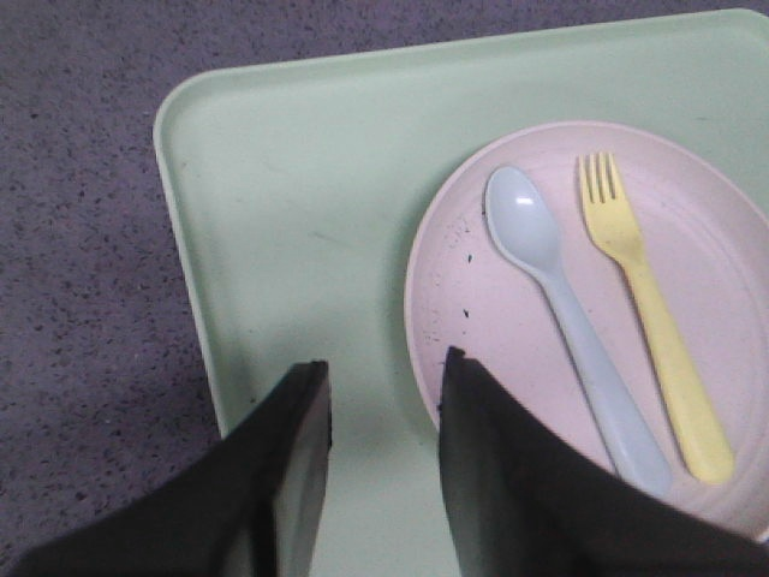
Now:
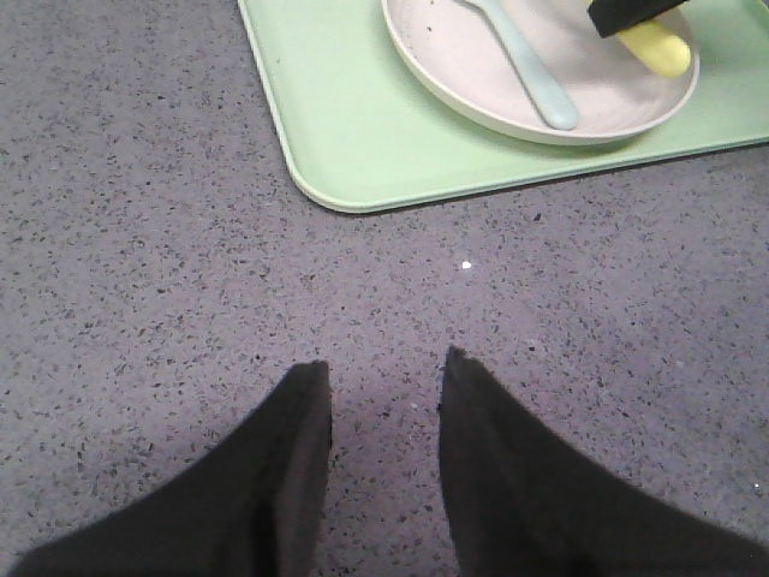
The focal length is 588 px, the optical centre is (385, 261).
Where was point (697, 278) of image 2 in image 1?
out of view
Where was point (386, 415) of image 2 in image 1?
out of view
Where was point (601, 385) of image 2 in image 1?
out of view
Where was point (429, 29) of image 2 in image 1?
[466, 313]
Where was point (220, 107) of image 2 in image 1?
hidden
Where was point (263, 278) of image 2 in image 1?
out of view
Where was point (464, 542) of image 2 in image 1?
on the gripper
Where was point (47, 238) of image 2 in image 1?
out of view
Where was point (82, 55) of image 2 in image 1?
out of view
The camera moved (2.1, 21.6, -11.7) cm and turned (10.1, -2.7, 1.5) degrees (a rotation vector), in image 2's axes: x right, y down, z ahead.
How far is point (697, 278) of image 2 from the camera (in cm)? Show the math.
In image 1: out of view, so can't triangulate
Depth by eye ~ 31.4 cm
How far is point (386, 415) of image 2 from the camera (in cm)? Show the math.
In image 1: out of view, so can't triangulate
Depth by eye ~ 25.2 cm
